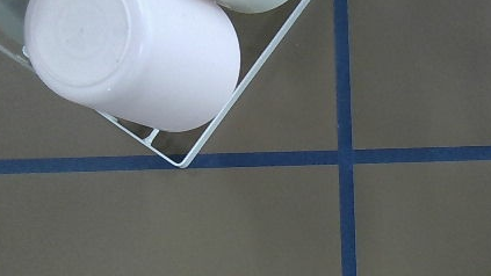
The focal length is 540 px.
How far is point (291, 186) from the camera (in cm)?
37.1
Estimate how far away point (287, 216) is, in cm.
37.0
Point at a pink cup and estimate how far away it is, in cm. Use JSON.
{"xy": [123, 42], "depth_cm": 20.7}
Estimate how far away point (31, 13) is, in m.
0.213
